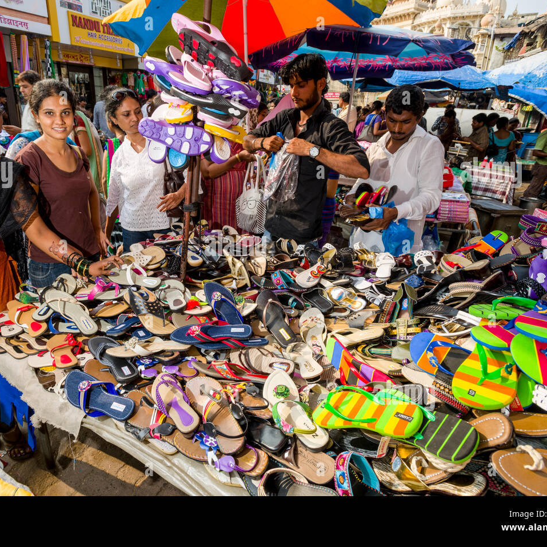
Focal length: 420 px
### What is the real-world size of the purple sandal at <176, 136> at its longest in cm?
23.9

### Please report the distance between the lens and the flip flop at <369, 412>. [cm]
93.0

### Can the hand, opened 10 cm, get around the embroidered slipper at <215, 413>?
Yep.

